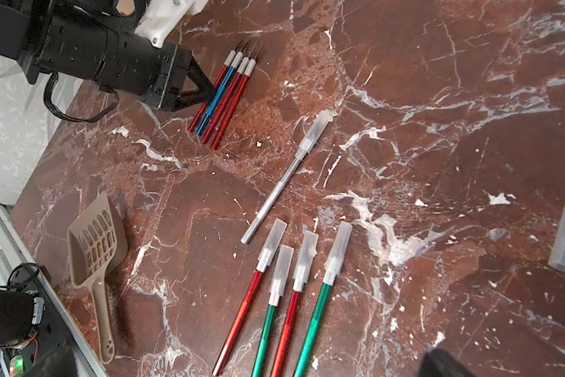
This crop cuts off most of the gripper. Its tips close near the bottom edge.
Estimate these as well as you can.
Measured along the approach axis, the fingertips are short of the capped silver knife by 24.0 centimeters.
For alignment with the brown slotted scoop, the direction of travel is left.
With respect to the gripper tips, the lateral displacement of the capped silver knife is 4.3 centimeters to the right.
